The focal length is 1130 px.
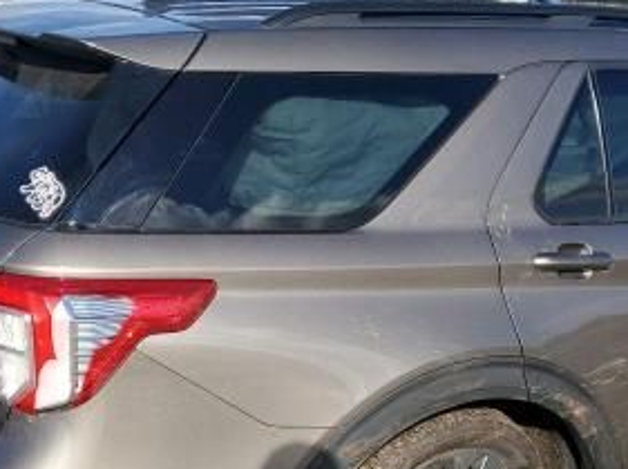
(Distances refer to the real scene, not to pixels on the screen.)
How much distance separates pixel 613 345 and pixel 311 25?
1214mm

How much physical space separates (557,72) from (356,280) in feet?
3.05

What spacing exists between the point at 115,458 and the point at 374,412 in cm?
63

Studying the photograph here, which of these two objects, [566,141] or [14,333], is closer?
[14,333]

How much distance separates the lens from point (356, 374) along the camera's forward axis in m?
2.73

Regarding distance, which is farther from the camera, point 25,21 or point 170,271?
point 25,21

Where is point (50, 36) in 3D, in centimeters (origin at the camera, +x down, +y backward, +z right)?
(-47, -291, -63)

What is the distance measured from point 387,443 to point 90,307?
844 millimetres

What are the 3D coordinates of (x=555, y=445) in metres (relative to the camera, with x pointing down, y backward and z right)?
(0.62, -3.27, 0.71)

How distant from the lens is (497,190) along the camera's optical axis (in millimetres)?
3003

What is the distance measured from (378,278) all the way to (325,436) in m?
0.41

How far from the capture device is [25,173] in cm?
275

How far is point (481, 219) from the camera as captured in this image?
2.96 meters

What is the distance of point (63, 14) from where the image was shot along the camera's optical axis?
320 cm

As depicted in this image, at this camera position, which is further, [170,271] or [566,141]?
[566,141]

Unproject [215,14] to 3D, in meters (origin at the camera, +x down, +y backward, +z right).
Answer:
(-0.56, -3.05, -0.25)

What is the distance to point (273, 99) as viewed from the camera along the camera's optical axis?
9.15ft

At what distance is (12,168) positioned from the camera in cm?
279

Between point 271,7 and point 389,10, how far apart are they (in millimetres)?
322

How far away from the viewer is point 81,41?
9.24 feet

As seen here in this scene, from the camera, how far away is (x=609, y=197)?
10.6 ft
